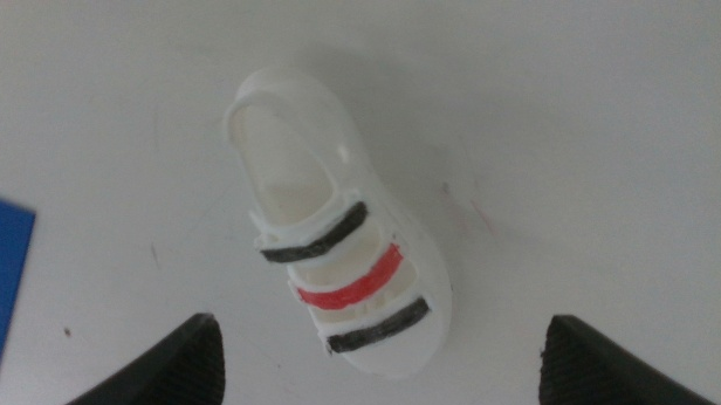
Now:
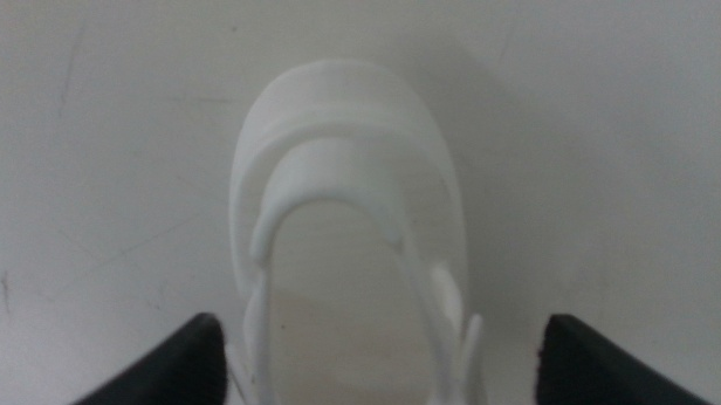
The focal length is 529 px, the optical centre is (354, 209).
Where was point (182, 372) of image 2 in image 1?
on the gripper
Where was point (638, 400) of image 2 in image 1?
on the gripper
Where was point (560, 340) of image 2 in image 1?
on the gripper
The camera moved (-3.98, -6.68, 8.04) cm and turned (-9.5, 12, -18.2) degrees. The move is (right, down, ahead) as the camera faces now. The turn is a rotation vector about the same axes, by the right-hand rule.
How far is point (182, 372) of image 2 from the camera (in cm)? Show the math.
In image 1: it moves with the camera, so can't triangulate
Depth ~ 9.2 cm
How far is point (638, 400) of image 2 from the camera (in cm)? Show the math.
In image 1: it moves with the camera, so can't triangulate
Depth ~ 8.2 cm
